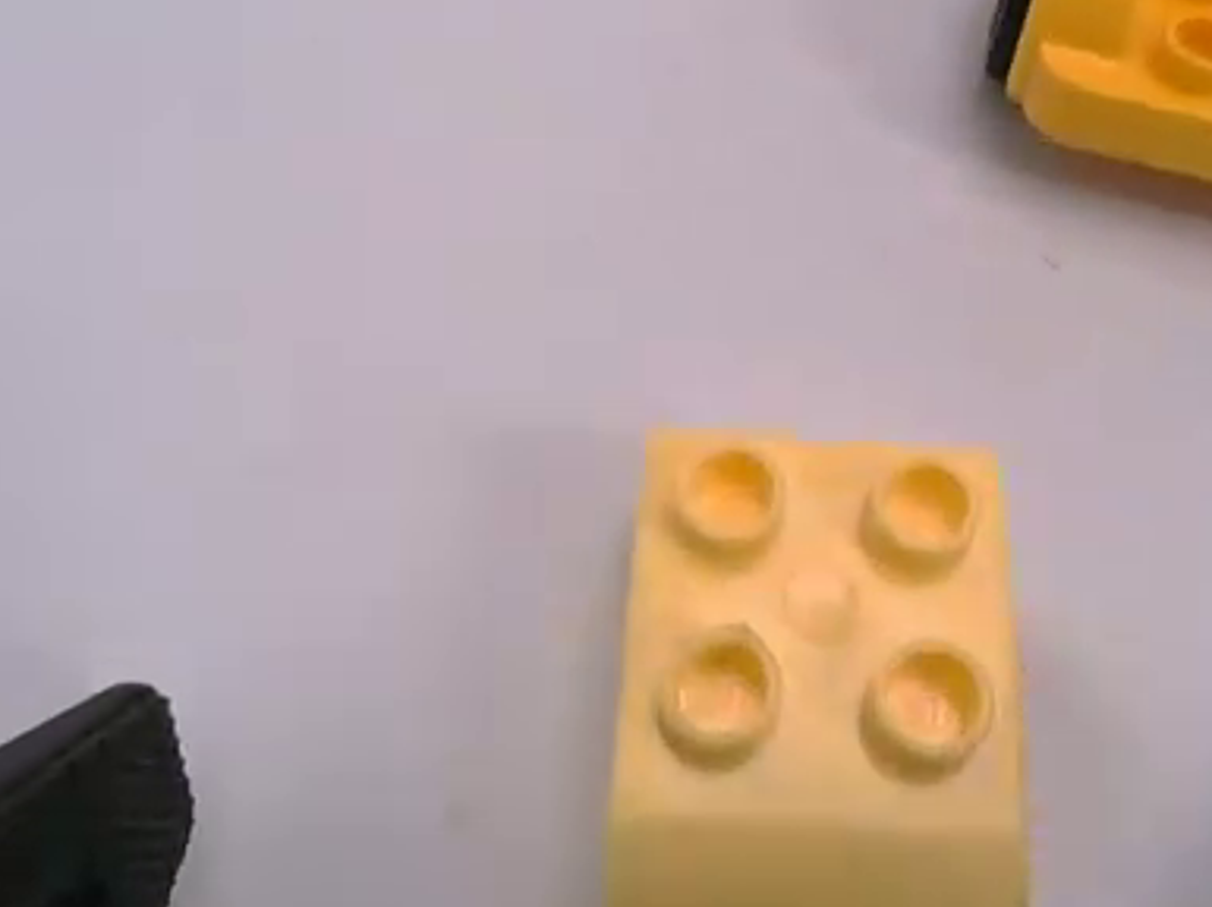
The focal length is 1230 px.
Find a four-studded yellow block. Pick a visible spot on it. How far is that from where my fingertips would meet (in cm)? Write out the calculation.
Where the fingertips would meet: pixel (779, 748), depth ≈ 9.5 cm
Four-studded yellow block: pixel (820, 754), depth ≈ 9.0 cm
Forward = object depth − fingertip depth = 9.0 − 9.5 = -0.5 cm
Right of the fingertips ≈ 0.3 cm
Down from the fingertips ≈ -0.1 cm
Total distance = √(forward² + right² + down²) = √((-0.5)² + 0.3² + (-0.1)²) = 0.6 cm
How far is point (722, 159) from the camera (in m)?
0.15
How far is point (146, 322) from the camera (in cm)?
13.3
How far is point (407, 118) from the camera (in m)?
0.15
